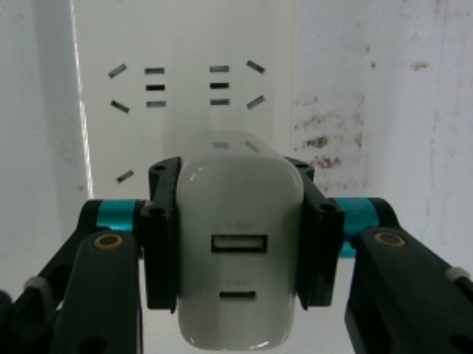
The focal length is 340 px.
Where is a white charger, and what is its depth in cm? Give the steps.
Pixel: (240, 185)
Edges: (179, 241), (298, 241)
Apparent size = 298 - 179 = 119 px
True size ~ 2.9 cm
Depth = focal length * true size / apparent size = 340 * 2.9 / 119 = 8.3 cm
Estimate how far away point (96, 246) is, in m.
0.069
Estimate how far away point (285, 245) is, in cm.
8.2
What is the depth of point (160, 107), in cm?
13.4
